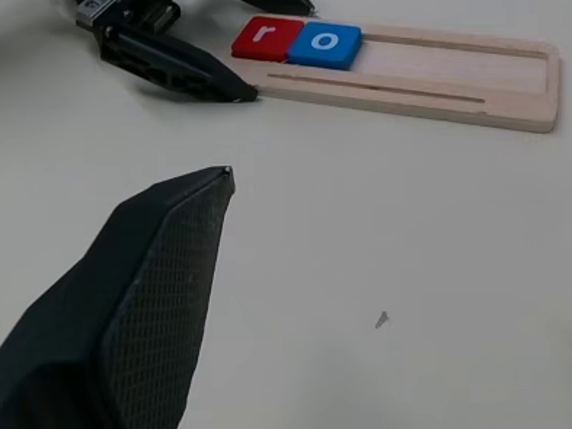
Is the width of the blue tile seen at column 325, row 44 above 6 cm?
(A) No (B) Yes
A
Report the depth value at the blue tile seen at column 325, row 44.
(A) 9 cm (B) 29 cm (C) 16 cm (D) 54 cm
B
